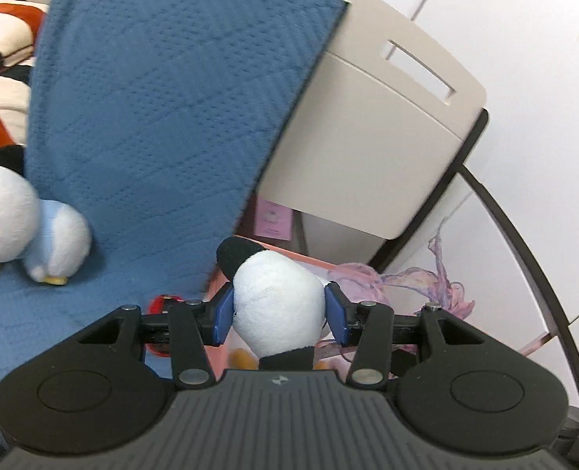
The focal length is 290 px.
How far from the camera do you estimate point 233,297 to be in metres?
0.132

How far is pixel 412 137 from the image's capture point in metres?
0.430

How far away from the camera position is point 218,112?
287mm

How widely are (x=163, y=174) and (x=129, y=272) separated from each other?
20.3cm

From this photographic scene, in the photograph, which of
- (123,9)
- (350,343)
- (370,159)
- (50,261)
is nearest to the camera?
(350,343)

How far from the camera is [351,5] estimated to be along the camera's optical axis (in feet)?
0.927

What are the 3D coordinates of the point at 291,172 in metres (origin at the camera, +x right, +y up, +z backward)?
(0.004, 0.092, -0.431)

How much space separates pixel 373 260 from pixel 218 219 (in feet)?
1.296

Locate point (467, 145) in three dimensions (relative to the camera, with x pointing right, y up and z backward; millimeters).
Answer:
(337, 168, -467)

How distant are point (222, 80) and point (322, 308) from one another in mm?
249

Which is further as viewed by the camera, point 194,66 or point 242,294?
point 194,66

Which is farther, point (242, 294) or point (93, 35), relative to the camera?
point (93, 35)

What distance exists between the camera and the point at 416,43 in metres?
0.324

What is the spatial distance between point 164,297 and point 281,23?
1.197ft

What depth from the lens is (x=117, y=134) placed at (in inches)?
11.36

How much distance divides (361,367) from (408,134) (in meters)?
0.442

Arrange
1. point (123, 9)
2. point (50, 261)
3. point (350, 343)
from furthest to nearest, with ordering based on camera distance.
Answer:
point (50, 261), point (123, 9), point (350, 343)

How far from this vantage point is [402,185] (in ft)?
1.624

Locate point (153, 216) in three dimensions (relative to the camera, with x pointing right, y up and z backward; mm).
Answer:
(-183, 24, -369)

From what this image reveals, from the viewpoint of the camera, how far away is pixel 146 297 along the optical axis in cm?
43.1

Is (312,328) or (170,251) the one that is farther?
(170,251)

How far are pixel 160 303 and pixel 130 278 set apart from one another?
111mm

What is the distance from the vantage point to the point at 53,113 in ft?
0.837
